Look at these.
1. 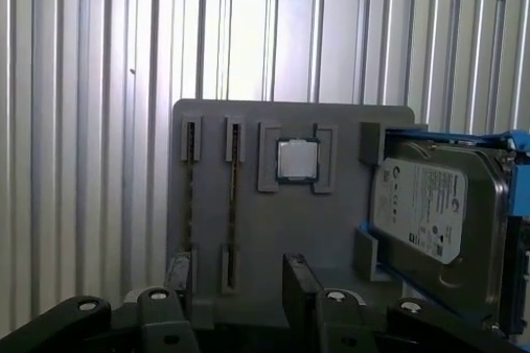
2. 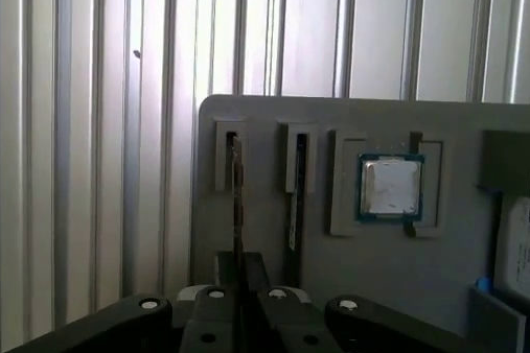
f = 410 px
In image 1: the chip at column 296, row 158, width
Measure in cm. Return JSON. {"value_cm": 3.3}
